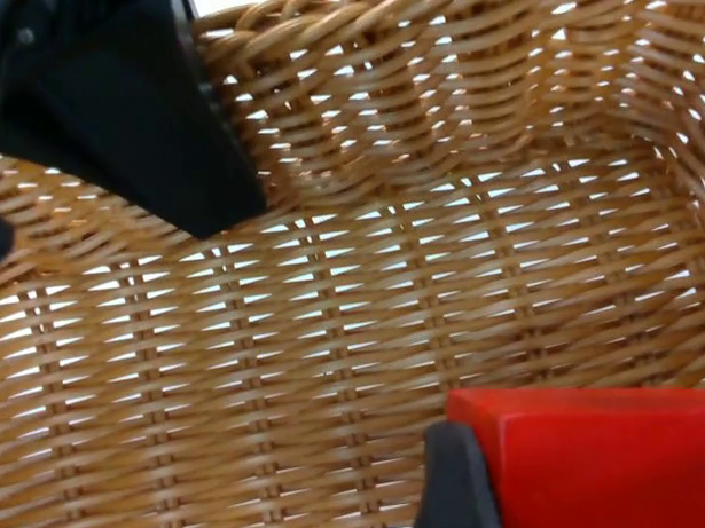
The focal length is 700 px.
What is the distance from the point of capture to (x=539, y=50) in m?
0.186

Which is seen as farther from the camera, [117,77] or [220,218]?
[220,218]

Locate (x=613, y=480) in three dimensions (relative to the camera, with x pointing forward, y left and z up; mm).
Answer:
(90, -34, -28)

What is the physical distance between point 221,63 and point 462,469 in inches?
4.30

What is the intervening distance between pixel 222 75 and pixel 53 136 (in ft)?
0.141

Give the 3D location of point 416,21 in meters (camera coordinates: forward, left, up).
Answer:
(0.166, -0.015, 0.057)

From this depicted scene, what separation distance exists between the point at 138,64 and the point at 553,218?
0.145 m

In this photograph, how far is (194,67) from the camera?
143mm

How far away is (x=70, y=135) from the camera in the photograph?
0.139 m

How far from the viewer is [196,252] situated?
0.232m

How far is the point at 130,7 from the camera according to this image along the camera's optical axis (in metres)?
0.126

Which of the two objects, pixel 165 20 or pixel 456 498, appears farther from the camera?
pixel 165 20

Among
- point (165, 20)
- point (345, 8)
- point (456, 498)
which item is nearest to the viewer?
point (456, 498)

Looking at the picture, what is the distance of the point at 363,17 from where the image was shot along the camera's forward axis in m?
0.161

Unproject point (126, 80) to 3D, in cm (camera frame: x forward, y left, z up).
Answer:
(13.2, 4.2, 3.4)

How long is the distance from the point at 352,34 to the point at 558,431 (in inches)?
4.19

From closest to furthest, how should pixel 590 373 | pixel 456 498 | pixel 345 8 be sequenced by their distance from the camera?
pixel 456 498
pixel 345 8
pixel 590 373

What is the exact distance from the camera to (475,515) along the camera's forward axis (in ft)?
0.275

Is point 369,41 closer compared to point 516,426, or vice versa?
point 516,426

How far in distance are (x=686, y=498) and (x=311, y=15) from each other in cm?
12.4

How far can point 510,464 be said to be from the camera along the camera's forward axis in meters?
0.091

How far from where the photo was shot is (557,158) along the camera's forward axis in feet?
0.761
